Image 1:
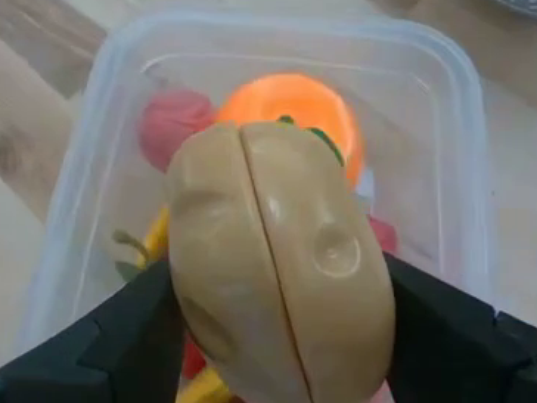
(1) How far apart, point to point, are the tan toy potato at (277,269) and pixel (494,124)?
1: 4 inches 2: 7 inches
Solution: 2: 7 inches
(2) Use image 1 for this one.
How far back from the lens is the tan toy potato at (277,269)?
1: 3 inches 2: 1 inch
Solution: 1: 3 inches
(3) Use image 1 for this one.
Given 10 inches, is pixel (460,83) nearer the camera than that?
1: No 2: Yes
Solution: 2: Yes
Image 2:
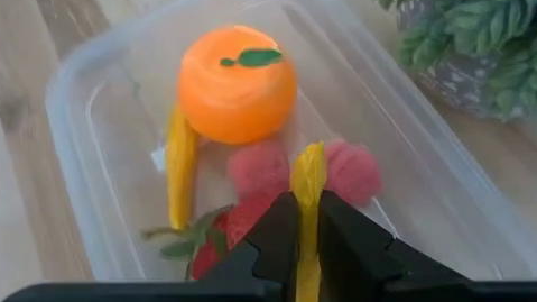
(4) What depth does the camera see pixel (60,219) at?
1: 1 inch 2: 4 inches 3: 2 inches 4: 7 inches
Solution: 4: 7 inches
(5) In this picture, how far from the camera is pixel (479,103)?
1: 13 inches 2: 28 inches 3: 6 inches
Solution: 3: 6 inches
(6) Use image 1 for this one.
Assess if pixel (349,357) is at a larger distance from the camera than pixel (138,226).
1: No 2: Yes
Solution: 1: No
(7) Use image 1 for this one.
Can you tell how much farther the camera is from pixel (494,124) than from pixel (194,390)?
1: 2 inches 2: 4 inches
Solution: 1: 2 inches
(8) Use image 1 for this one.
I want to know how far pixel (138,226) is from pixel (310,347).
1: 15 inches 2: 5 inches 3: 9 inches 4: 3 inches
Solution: 2: 5 inches
